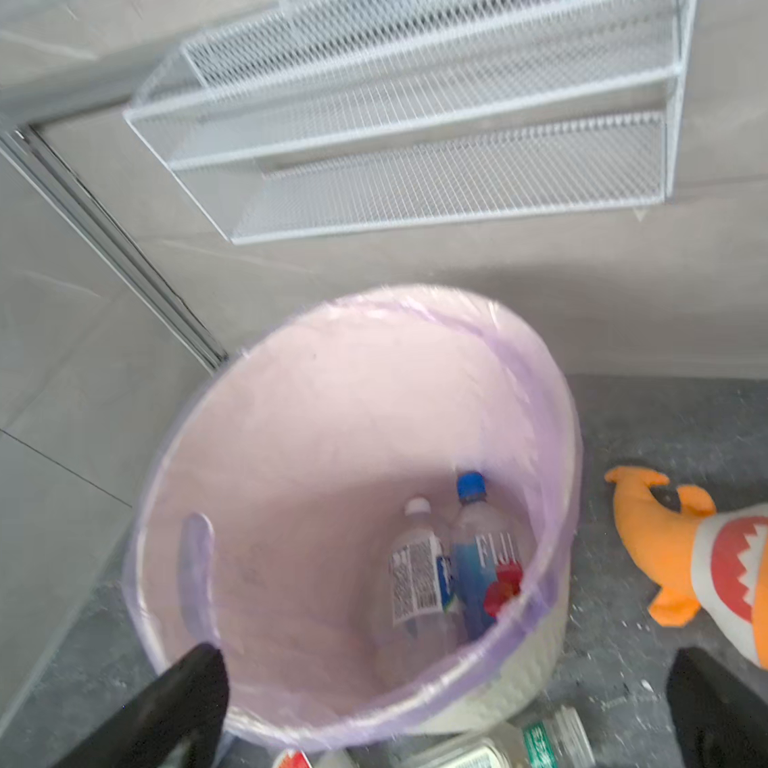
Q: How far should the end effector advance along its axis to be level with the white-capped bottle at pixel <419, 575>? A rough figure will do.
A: 27 cm
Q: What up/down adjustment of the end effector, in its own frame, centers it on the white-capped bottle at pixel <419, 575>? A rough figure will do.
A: Down 25 cm
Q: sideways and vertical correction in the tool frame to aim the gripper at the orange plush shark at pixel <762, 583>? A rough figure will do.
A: Right 25 cm, then down 18 cm
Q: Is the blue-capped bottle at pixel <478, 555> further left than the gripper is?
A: No
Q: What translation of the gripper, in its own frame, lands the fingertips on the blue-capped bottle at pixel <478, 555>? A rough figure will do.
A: Right 3 cm, then down 25 cm, then forward 29 cm
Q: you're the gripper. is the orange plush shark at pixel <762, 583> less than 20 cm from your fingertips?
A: No
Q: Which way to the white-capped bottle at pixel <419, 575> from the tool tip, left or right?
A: Left
